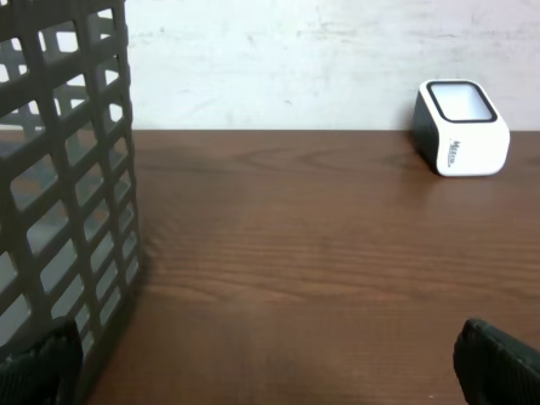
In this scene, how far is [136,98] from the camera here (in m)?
0.579

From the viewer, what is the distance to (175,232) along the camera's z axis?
15.53 inches

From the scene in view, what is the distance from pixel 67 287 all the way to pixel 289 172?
0.337 meters

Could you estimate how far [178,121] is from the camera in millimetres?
598

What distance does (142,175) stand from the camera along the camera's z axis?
490mm

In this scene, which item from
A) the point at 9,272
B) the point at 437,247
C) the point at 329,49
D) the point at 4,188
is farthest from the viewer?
the point at 329,49

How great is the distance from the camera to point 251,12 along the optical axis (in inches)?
20.36

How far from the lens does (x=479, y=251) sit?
1.238 feet

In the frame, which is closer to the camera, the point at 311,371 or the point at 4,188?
the point at 4,188

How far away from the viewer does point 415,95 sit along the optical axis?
0.579m

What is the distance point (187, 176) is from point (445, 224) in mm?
301

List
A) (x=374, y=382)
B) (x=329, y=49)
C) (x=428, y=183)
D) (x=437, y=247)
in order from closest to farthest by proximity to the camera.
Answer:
(x=374, y=382), (x=437, y=247), (x=428, y=183), (x=329, y=49)

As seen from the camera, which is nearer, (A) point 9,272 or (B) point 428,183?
(A) point 9,272

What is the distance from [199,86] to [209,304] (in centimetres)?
36.0

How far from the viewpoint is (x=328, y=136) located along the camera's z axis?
0.588 metres

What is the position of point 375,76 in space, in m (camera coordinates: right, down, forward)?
(0.151, -0.180, 0.564)

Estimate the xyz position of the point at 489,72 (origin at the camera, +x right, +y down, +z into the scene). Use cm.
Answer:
(31.3, -18.6, 56.0)

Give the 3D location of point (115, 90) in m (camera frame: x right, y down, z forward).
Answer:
(-0.085, -0.062, 0.216)

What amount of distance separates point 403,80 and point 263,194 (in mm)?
283

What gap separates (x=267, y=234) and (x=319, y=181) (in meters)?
0.122

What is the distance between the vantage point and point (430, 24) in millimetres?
526

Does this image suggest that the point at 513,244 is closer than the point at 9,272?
No

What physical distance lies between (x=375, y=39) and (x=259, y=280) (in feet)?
1.252
